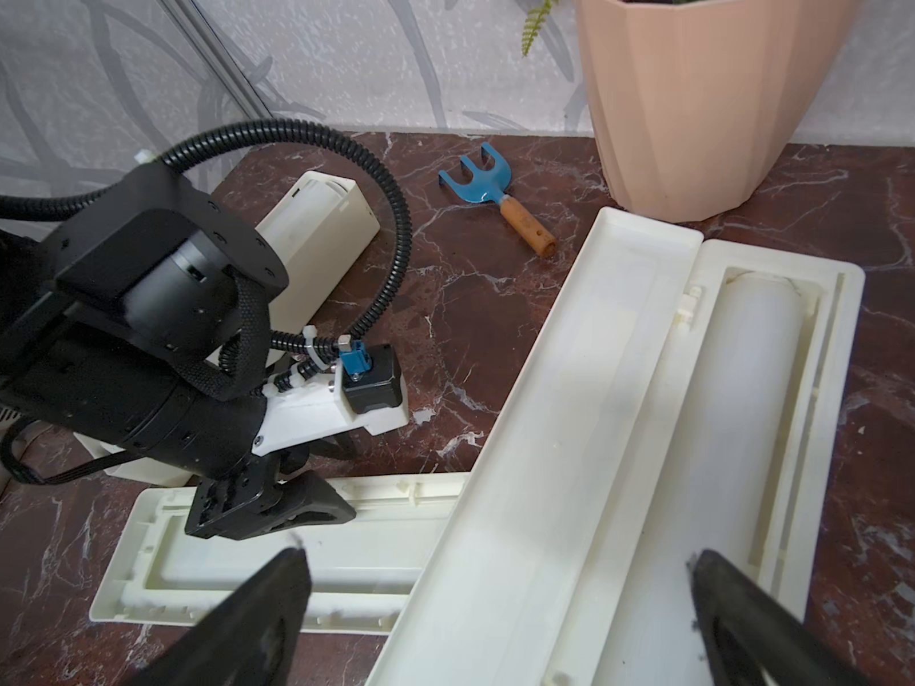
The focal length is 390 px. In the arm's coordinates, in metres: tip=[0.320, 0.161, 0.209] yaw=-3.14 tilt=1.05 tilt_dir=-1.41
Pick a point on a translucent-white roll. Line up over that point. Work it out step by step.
Translucent-white roll: pixel (731, 415)
Going straight down, the gripper lands at: (558, 587)
Gap right in the image ≈ 0.107 m
Gap up in the image ≈ 0.083 m
Image right, in the arm's axes = (cos(yaw), sin(yaw)) = (cos(-3.14), sin(-3.14)) = (-1.000, -0.002)
Image up, in the arm's axes = (-sin(yaw), cos(yaw)) = (0.002, -1.000)
Move = gap right × image right + gap up × image up = 0.107 × (-1.000, -0.002) + 0.083 × (0.002, -1.000) = (-0.107, -0.083) m
Target = tip + move = (0.320, 0.161) + (-0.107, -0.083) = (0.213, 0.078) m
Length of the move = √((-0.107)² + (-0.083)²) = 0.135 m
Lined up already (within 0.02 m)? 0.135 ≥ 0.02, so no
